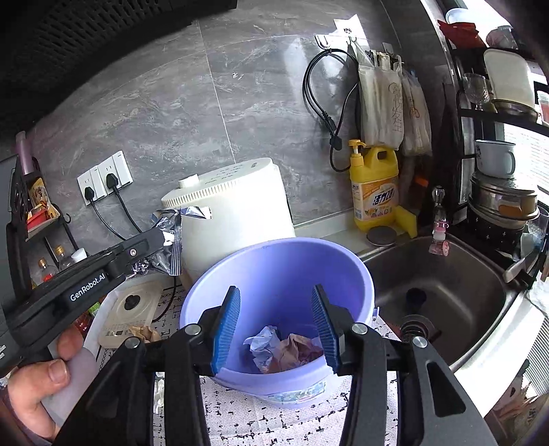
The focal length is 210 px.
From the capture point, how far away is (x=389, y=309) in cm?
47.8

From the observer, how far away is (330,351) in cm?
7.3

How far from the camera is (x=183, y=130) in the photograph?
413 millimetres

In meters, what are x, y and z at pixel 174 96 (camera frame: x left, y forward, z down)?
(0.231, 0.371, -0.322)

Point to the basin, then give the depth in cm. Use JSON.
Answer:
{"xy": [285, 271], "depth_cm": 29.4}

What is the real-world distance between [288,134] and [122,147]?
417 mm

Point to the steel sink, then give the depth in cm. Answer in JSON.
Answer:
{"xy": [446, 292], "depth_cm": 42.1}

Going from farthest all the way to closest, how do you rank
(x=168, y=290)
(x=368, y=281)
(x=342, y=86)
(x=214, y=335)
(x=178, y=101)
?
(x=168, y=290) → (x=342, y=86) → (x=178, y=101) → (x=368, y=281) → (x=214, y=335)

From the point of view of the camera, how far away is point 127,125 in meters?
0.368

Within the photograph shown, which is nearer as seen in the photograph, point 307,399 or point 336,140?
point 307,399

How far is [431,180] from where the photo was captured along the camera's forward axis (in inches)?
18.49

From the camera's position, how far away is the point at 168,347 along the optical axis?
0.064 metres

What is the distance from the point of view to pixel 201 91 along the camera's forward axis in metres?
0.381

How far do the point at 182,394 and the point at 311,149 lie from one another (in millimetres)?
531

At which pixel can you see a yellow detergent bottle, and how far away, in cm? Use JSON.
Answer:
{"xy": [376, 189], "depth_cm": 48.0}

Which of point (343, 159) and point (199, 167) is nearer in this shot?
point (199, 167)

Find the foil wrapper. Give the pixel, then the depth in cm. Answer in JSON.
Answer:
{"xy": [172, 237], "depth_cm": 17.7}

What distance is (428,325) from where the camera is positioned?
0.398 m

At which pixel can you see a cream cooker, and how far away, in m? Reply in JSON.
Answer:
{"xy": [233, 213], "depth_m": 0.273}

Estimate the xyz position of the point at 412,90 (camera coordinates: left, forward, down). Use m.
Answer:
(-0.373, 0.373, -0.392)

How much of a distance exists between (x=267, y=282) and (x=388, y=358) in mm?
246

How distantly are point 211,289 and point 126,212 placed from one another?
0.384 metres
